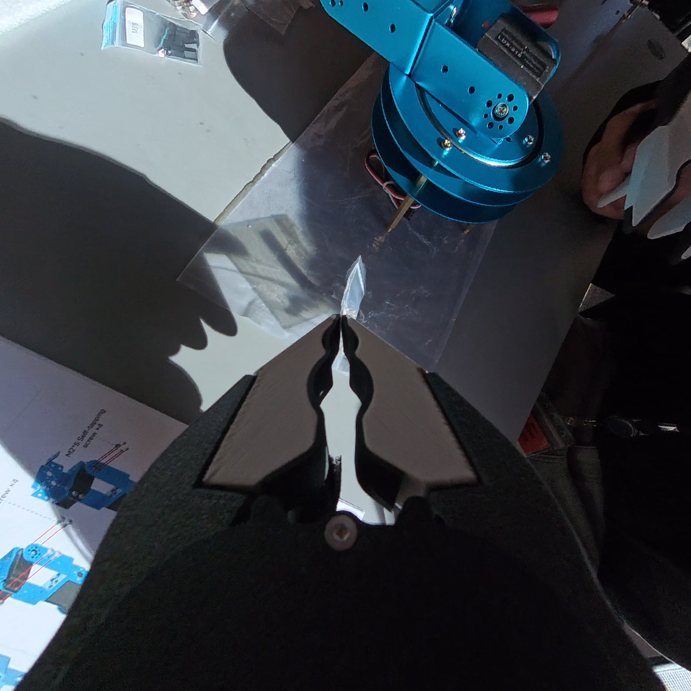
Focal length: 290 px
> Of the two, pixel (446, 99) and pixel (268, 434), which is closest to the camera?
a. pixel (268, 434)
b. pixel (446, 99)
a. pixel (268, 434)
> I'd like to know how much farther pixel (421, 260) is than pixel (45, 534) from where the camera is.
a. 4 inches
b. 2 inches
a. 4 inches
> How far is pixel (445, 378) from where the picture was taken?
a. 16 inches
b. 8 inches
b. 8 inches
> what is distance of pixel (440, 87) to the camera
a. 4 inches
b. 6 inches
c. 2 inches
b. 6 inches
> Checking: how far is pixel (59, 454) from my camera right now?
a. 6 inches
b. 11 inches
a. 6 inches
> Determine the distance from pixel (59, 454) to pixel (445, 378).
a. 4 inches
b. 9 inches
b. 9 inches
